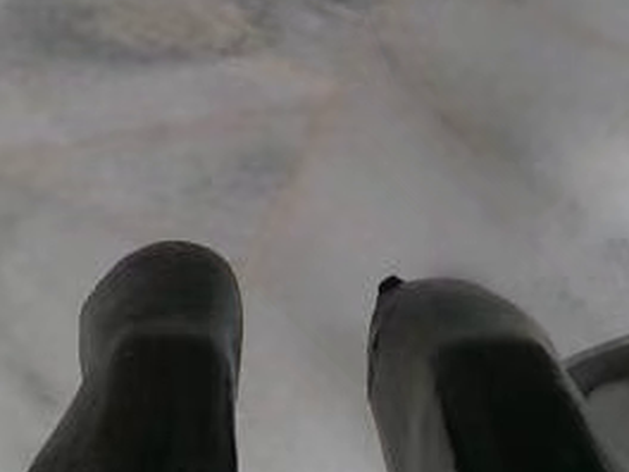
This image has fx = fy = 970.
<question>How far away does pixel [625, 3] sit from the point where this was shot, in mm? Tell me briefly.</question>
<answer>667mm.</answer>
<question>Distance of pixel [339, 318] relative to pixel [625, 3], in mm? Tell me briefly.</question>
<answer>Looks like 285mm.</answer>
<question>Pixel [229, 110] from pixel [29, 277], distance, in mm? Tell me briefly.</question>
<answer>Around 176mm.</answer>
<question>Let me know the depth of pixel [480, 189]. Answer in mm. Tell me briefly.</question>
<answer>I'd say 656mm.</answer>
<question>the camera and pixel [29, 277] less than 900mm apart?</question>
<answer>yep</answer>
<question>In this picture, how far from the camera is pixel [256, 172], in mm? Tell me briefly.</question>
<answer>Estimated at 648mm.</answer>
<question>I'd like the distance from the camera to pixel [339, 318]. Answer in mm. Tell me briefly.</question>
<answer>Roughly 649mm.</answer>
